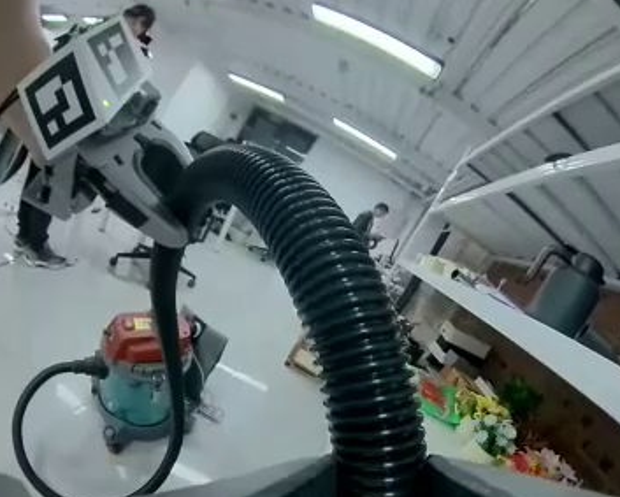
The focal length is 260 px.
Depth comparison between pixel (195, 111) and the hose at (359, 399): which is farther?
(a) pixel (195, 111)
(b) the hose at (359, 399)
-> a
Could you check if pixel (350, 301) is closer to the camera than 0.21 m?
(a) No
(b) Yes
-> b
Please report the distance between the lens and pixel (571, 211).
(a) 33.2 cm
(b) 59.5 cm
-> b
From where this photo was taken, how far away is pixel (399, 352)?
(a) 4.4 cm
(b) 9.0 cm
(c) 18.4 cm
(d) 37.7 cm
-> b
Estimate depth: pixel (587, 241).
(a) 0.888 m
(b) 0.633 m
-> b
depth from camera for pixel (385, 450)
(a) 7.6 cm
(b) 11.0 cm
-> a
